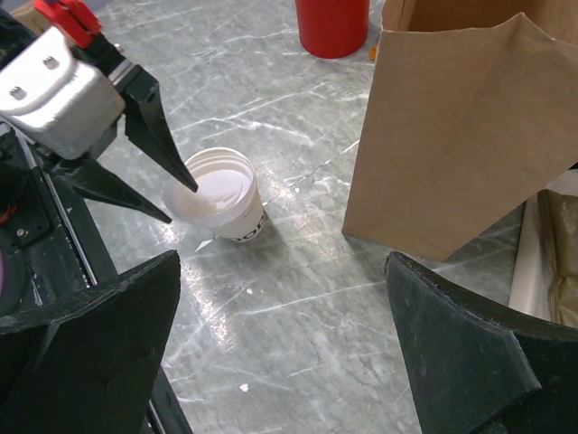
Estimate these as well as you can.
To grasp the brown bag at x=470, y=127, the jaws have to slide right.
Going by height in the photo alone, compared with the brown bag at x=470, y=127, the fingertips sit lower.
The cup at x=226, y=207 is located 0.205 meters from the end effector's fingertips.
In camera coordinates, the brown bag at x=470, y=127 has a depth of 0.186 meters.
